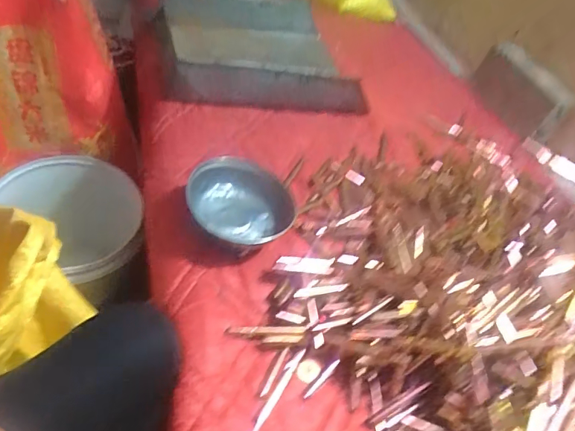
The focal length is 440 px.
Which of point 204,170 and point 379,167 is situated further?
point 379,167

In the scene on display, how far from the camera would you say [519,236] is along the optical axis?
27.04 inches

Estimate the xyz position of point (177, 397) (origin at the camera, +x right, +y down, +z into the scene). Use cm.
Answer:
(-10.9, 17.7, 43.0)

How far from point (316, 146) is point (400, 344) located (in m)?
0.389

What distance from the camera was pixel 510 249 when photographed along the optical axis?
0.662 m

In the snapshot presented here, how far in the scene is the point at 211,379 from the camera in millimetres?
451

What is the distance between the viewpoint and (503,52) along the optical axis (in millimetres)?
1055

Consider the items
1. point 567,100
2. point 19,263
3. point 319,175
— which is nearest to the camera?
point 19,263

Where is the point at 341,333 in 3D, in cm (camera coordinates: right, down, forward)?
(5.7, 12.9, 50.4)

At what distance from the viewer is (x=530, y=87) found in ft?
3.317

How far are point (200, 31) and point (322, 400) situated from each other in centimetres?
85.6

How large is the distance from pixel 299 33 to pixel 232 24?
0.509 feet

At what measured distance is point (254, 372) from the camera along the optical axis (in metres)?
0.473

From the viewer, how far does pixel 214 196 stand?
60.8 centimetres

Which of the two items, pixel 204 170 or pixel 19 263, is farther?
pixel 204 170

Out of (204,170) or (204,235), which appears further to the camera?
(204,170)

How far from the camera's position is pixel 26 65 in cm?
72.2

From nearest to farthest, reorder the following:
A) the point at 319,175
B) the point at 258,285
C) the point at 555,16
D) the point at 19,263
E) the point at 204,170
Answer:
the point at 19,263 → the point at 258,285 → the point at 204,170 → the point at 319,175 → the point at 555,16

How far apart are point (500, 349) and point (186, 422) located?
0.328 m

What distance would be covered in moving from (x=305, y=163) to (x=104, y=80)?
0.684 metres

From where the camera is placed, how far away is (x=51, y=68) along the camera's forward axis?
0.767 m

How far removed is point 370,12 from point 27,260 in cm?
112.0

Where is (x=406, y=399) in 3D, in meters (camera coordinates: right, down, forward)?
(0.120, 0.189, 0.481)
